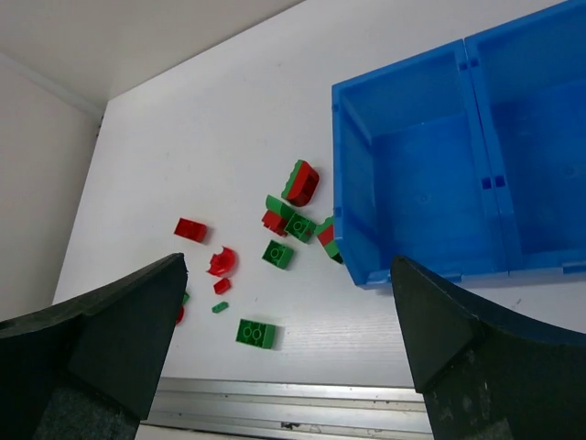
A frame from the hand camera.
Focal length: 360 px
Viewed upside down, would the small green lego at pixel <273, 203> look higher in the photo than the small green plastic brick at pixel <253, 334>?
no
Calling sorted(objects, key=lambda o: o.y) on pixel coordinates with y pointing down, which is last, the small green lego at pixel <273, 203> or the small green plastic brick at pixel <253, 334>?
the small green plastic brick
